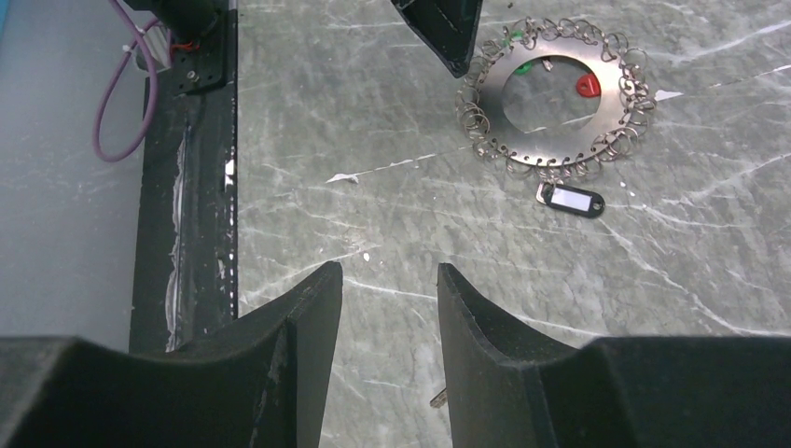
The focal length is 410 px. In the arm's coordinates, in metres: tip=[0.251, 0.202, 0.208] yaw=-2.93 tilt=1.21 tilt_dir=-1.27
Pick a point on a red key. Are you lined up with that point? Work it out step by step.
Red key: pixel (589, 89)
Spot straight below the gripper: (454, 322)
Gap right in the image ≈ 0.131 m
Gap up in the image ≈ 0.203 m
Image right, in the arm's axes = (cos(yaw), sin(yaw)) = (cos(-2.93), sin(-2.93)) = (-0.978, -0.210)
Image up, in the arm's axes = (-sin(yaw), cos(yaw)) = (0.210, -0.978)
Move = gap right × image right + gap up × image up = 0.131 × (-0.978, -0.210) + 0.203 × (0.210, -0.978) = (-0.085, -0.226) m
Target = tip + move = (0.251, 0.202) + (-0.085, -0.226) = (0.166, -0.024) m
Distance to move = √((-0.085)² + (-0.226)²) = 0.241 m
Lined up (within 0.02 m)? 0.241 ≥ 0.02, so no
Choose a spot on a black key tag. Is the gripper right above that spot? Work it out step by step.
Black key tag: pixel (564, 198)
Spot straight below the gripper: (454, 322)
Gap right in the image ≈ 0.097 m
Gap up in the image ≈ 0.099 m
Image right, in the arm's axes = (cos(yaw), sin(yaw)) = (cos(-2.93), sin(-2.93)) = (-0.978, -0.210)
Image up, in the arm's axes = (-sin(yaw), cos(yaw)) = (0.210, -0.978)
Move = gap right × image right + gap up × image up = 0.097 × (-0.978, -0.210) + 0.099 × (0.210, -0.978) = (-0.074, -0.117) m
Target = tip + move = (0.251, 0.202) + (-0.074, -0.117) = (0.177, 0.085) m
Distance to move = √((-0.074)² + (-0.117)²) = 0.138 m
Lined up (within 0.02 m)? 0.138 ≥ 0.02, so no
